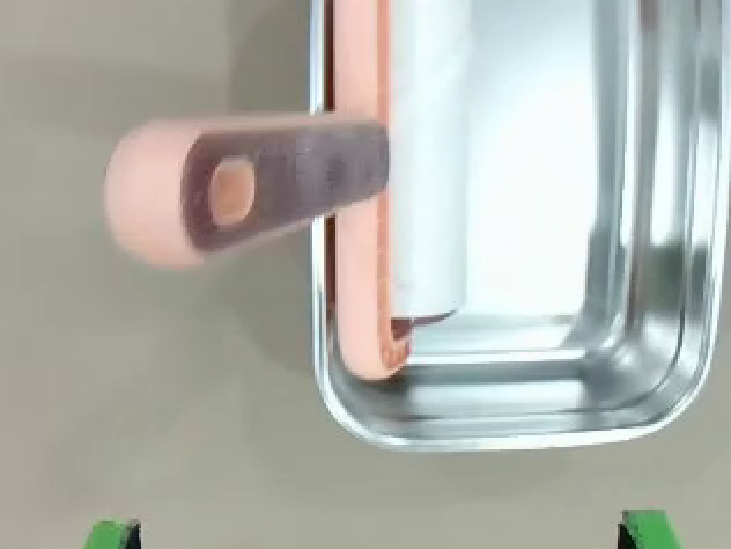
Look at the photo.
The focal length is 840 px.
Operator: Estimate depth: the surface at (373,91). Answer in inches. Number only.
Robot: 8.8
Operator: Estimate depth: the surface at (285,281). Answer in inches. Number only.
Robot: 11.6
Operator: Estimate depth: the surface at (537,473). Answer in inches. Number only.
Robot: 12.5
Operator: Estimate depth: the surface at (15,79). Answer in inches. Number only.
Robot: 10.8
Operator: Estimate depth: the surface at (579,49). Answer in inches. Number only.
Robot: 11.3
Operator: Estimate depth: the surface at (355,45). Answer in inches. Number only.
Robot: 8.8
